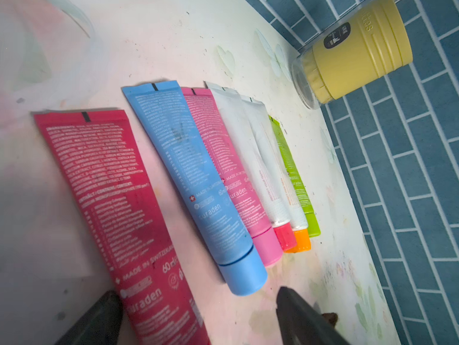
Describe the move, relative to the hand, that would put the fingertips at the yellow cup. Measure in cm. Round it. Answer in a sentence.

Along the gripper's own axes, the yellow cup is offset from the fingertips by 26 centimetres right, 10 centimetres up and 32 centimetres forward.

How far does the hand have to reach forward to get level with the red toothpaste tube near x=110, y=196? Measure in cm. Round it. Answer in a sentence.

Moving straight along its axis, the tool tip reaches the level of the red toothpaste tube near x=110, y=196 after 2 centimetres.

How much further along its pointing direction must the tool tip go to reach the level of the blue tube near x=198, y=178? Measure in cm. Round it. Answer in a sentence.

Looking down the gripper's axis, the fingertips are behind the blue tube near x=198, y=178 by 6 centimetres.

